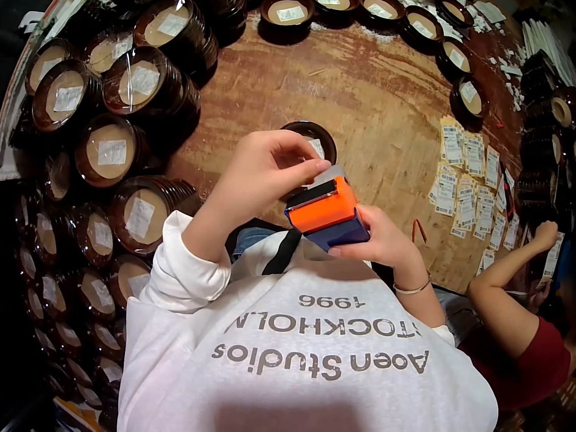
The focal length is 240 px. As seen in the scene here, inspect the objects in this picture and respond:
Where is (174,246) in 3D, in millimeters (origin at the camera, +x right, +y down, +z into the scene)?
(-114, 30, 215)

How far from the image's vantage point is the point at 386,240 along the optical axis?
10.17 inches

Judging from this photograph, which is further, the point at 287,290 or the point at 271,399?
the point at 287,290

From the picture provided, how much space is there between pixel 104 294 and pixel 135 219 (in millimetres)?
237

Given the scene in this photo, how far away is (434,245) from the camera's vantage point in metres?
0.605

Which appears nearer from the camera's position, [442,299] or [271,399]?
[271,399]

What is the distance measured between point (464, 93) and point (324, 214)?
71.5 centimetres

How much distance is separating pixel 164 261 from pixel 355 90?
598mm

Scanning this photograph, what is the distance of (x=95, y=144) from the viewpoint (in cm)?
34.1

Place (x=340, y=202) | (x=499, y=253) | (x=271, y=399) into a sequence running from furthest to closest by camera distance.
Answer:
1. (x=499, y=253)
2. (x=340, y=202)
3. (x=271, y=399)

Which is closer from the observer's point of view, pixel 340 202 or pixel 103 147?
pixel 340 202

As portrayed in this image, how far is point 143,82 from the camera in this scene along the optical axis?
343 mm

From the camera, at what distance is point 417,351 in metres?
0.182

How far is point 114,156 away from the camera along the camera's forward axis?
1.208ft

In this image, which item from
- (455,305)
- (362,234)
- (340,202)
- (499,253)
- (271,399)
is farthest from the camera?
(499,253)

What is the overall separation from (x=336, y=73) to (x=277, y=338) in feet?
2.053

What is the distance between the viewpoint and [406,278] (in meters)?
0.282

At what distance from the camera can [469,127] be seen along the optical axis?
557 mm

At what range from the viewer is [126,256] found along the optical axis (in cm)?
37.8

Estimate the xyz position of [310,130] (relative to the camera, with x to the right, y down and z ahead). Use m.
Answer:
(0.049, -0.185, 0.483)

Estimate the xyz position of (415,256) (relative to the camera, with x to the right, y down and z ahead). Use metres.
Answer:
(0.165, 0.051, 0.268)

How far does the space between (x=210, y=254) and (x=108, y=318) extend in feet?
1.445

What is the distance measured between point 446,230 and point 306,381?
2.139ft
